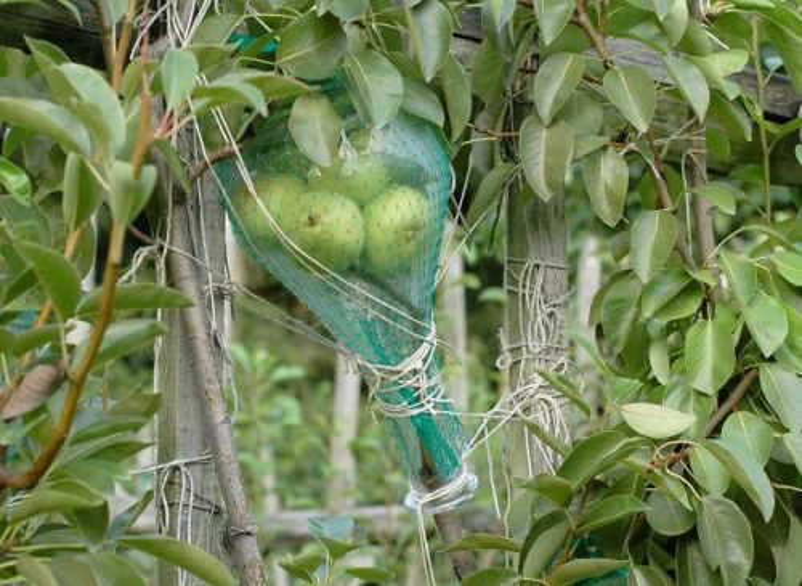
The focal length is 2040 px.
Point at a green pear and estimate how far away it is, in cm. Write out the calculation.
Pixel: (393, 230)
Opposite edges: (379, 275), (408, 187)
Span in the image = √((408 - 379)² + (275 - 187)²) = 93 px
True span ≈ 7.3 cm
Distance from the camera = focal length · true span / span in the image = 2040 · 7.3 / 93 = 160.1 cm
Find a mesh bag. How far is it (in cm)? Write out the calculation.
Pixel: (364, 267)
Opposite edges: (287, 106), (454, 504)
Span in the image = √((454 - 287)² + (504 - 106)²) = 432 px
True span ≈ 34.6 cm
Distance from the camera = focal length · true span / span in the image = 2040 · 34.6 / 432 = 163.4 cm
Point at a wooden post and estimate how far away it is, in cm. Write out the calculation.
Pixel: (186, 418)
Opposite edges: (177, 581), (206, 180)
Span in the image = √((206 - 177)² + (581 - 180)²) = 402 px
True span ≈ 34.0 cm
Distance from the camera = focal length · true span / span in the image = 2040 · 34.0 / 402 = 172.5 cm
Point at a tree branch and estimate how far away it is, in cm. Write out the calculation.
Pixel: (215, 406)
Opposite edges: (174, 207), (254, 583)
Span in the image = √((254 - 174)² + (583 - 207)²) = 384 px
True span ≈ 31.5 cm
Distance from the camera = focal length · true span / span in the image = 2040 · 31.5 / 384 = 167.3 cm
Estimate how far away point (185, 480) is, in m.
1.726
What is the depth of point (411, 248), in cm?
162.3
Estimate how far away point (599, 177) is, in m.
1.754
